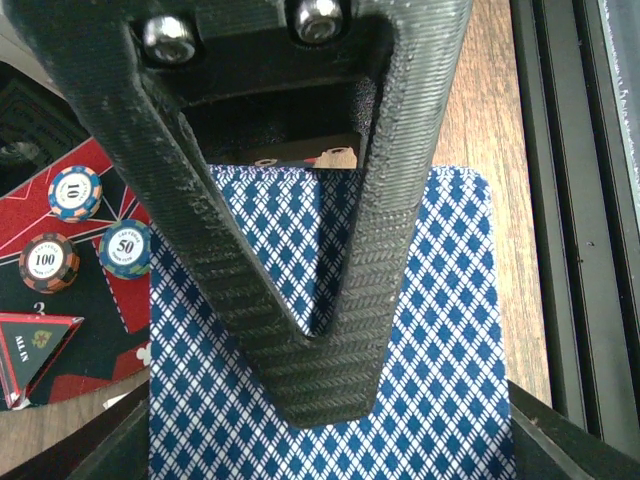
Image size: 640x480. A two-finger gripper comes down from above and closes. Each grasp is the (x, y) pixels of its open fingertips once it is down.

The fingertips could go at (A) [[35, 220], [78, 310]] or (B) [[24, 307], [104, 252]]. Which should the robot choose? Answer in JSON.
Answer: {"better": "A", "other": "blocked"}

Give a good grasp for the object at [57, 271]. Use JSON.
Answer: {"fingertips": [[39, 309], [72, 222]]}

